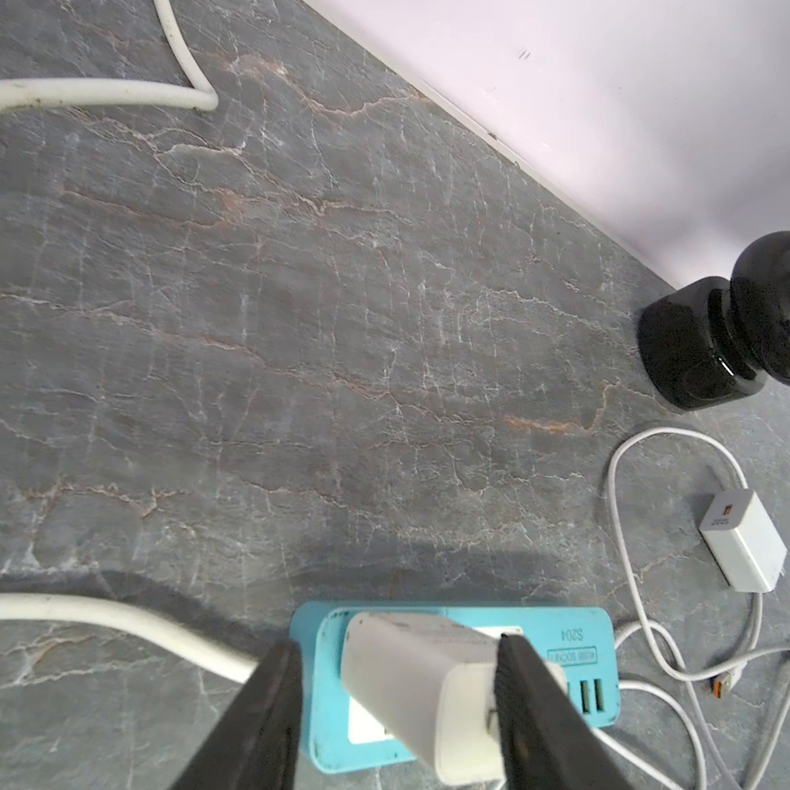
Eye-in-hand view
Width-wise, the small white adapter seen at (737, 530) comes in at 1.9 inches.
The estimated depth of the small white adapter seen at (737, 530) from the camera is 12.8 inches.
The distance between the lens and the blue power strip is 6.3 inches.
